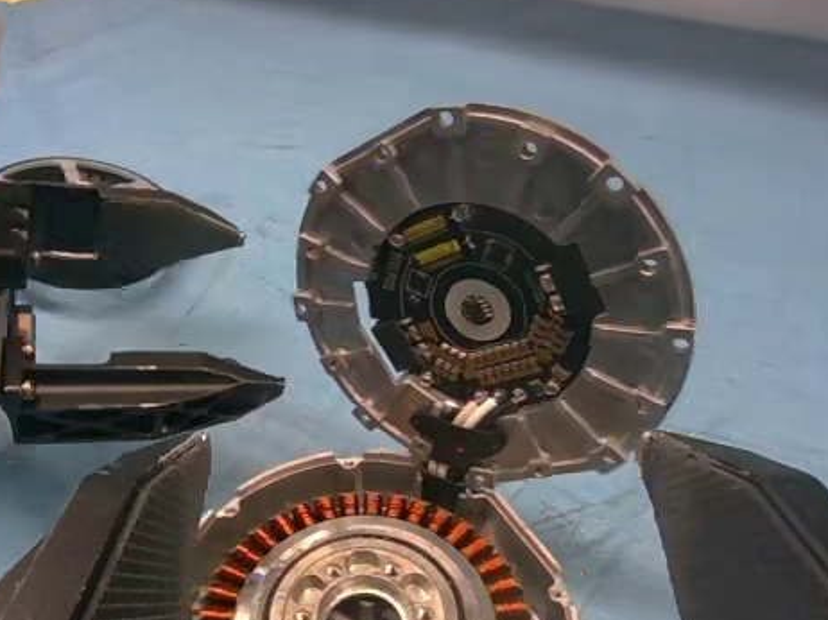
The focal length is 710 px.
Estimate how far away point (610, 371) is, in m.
0.154
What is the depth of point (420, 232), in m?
0.160
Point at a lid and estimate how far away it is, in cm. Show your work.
Position in the image: (491, 280)
Edge pixels: (300, 236), (691, 346)
Size in the image = sqrt((691 - 300)^2 + (346 - 236)^2) = 406 px
Physical size: about 9.0 cm
Depth = focal length * physical size / size in the image = 710 * 9.0 / 406 = 15.7 cm
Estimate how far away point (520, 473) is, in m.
0.179
